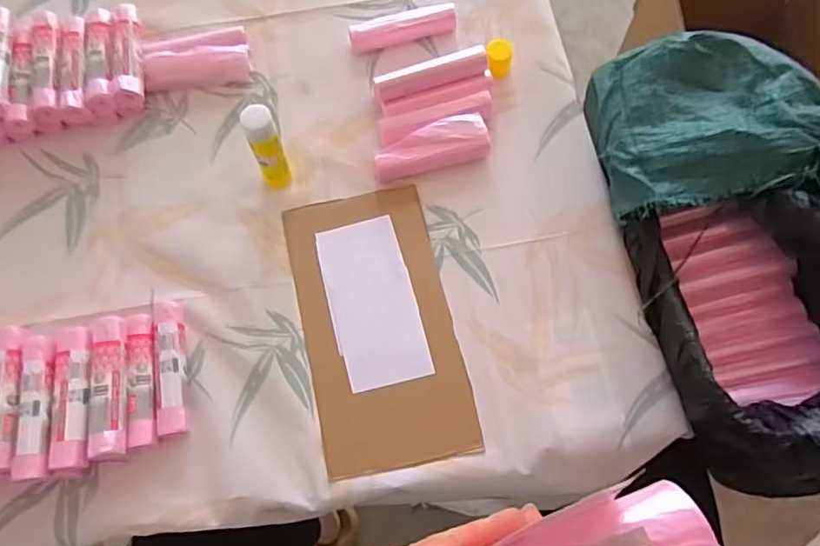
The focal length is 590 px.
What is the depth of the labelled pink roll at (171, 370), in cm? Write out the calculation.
Edges: (168, 302), (172, 437)
Real size ≈ 12.1 cm
Size in pixels = √((172 - 168)² + (437 - 302)²) = 135 px
Distance from the camera = focal length · real size / size in pixels = 590 · 12.1 / 135 = 52.9 cm
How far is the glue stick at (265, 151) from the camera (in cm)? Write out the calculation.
Edges: (250, 103), (283, 188)
Real size ≈ 8.7 cm
Size in pixels = √((283 - 250)² + (188 - 103)²) = 91 px
Distance from the camera = focal length · real size / size in pixels = 590 · 8.7 / 91 = 56.4 cm
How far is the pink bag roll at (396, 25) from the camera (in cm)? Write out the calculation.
Edges: (349, 42), (456, 14)
Real size ≈ 12.3 cm
Size in pixels = √((456 - 349)² + (42 - 14)²) = 111 px
Distance from the camera = focal length · real size / size in pixels = 590 · 12.3 / 111 = 65.4 cm
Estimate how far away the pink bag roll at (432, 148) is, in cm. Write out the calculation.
Edges: (375, 162), (489, 131)
Real size ≈ 12.0 cm
Size in pixels = √((489 - 375)² + (162 - 131)²) = 118 px
Distance from the camera = focal length · real size / size in pixels = 590 · 12.0 / 118 = 60.0 cm
